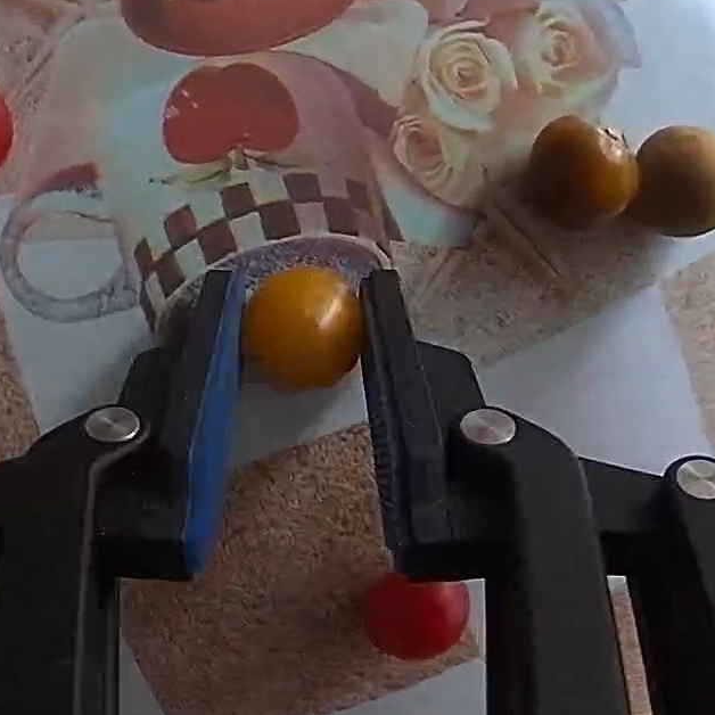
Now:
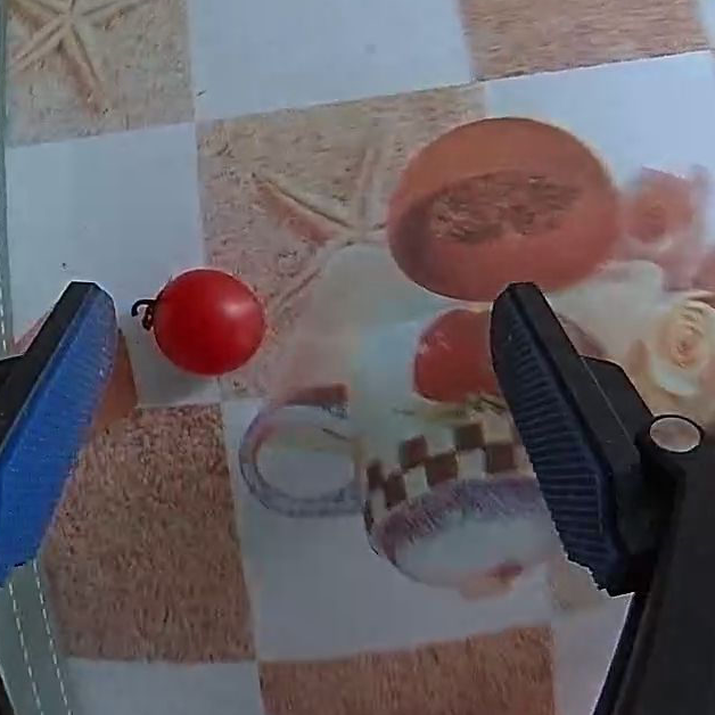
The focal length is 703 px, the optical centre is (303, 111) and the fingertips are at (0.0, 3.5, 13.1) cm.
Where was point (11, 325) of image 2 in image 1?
out of view
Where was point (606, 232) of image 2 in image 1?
out of view
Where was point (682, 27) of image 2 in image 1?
out of view
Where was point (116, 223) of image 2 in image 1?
out of view
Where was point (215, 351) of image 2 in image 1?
out of view
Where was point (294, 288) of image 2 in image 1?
[32, 72]
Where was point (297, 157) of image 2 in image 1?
out of view
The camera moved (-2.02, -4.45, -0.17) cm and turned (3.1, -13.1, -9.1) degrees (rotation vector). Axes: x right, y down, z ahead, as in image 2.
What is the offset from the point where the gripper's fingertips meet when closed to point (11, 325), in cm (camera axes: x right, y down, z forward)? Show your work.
In image 1: out of view, so can't triangulate
Estimated depth ≈ 14.8 cm
Right of the camera ≈ -6.8 cm
Down from the camera ≈ 5.0 cm
From the fingertips = (right, down, depth) - fingertips = (-6.8, 5.0, 14.8) - (0.0, 3.5, 13.1) = (-6.8, 1.5, 1.7) cm
Would closing now pinch that exact spot? no
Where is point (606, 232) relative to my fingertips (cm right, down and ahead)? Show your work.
In image 1: out of view, so can't triangulate
Estimated depth ≈ 14.7 cm
Right of the camera ≈ 6.9 cm
Down from the camera ≈ 2.8 cm
From the fingertips = (right, down, depth) - fingertips = (6.9, 2.8, 14.7) - (0.0, 3.5, 13.1) = (6.9, -0.7, 1.6) cm
Would closing now pinch that exact spot? no
